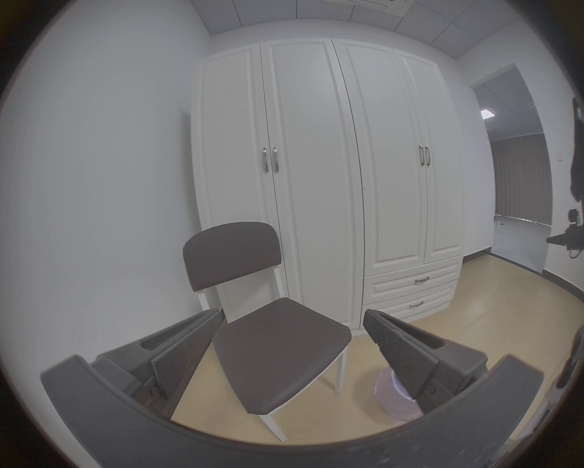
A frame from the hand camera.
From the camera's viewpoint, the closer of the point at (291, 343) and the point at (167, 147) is the point at (291, 343).
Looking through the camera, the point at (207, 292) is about 81.6 cm away.
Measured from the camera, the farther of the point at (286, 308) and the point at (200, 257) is the point at (286, 308).
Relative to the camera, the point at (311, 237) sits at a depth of 72.5 cm.
